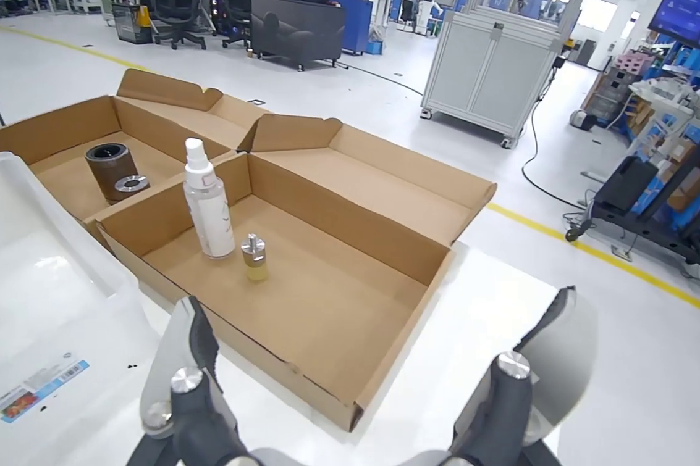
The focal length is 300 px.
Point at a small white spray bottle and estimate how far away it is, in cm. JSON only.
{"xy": [204, 191], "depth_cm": 29.5}
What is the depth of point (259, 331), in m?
0.306
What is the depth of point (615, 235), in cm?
174.1
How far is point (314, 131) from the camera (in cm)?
51.7
